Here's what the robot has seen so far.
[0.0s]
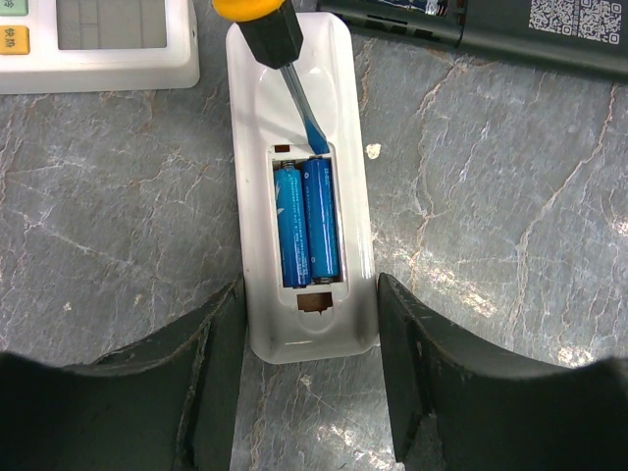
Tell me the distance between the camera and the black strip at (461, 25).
15.8 centimeters
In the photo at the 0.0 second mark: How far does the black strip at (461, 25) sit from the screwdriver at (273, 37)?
10.7 centimeters
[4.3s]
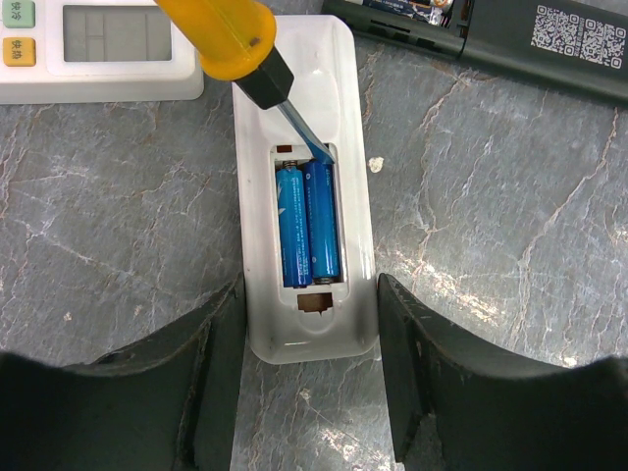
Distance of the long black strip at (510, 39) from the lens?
15.8 centimeters
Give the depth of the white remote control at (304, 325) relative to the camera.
13.5 centimeters
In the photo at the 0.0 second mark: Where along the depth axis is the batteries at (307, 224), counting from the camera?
13.9 centimeters
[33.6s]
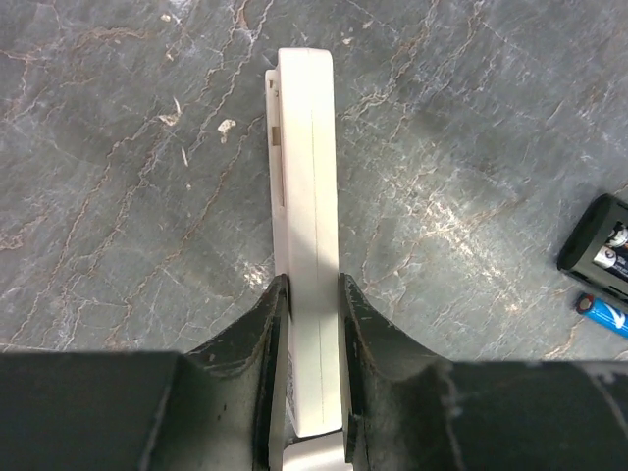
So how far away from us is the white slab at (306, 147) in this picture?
13.6 centimeters
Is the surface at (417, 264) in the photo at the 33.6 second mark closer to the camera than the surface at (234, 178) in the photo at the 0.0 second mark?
no
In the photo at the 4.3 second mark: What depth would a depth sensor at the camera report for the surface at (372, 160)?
16.3 centimeters
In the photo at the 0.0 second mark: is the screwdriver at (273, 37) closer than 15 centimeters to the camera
yes
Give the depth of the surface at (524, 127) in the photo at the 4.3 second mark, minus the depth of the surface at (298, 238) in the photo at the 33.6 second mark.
3.1 centimeters
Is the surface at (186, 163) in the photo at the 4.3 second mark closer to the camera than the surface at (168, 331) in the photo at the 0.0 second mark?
no
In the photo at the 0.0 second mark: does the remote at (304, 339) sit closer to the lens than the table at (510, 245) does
yes
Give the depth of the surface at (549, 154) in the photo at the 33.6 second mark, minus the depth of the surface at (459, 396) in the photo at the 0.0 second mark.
10.8 centimeters
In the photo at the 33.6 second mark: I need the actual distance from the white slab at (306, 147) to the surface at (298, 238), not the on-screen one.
3.3 centimeters
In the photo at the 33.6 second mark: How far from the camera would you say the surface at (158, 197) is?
17.4 centimeters
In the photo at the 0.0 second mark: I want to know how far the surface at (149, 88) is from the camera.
15.4 centimeters
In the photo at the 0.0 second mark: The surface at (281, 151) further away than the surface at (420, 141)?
no
